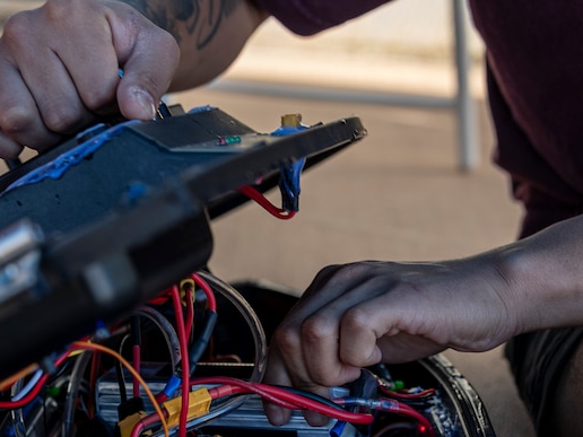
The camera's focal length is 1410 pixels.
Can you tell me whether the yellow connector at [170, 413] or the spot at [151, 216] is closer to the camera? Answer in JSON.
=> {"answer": "spot at [151, 216]"}
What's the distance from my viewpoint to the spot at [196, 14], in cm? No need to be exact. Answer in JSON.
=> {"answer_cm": 91}
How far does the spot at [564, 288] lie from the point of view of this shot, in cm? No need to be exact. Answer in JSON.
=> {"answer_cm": 73}
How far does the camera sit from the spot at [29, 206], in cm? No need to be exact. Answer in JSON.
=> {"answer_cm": 65}
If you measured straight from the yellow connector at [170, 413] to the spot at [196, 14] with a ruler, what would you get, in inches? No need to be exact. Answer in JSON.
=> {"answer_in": 14}
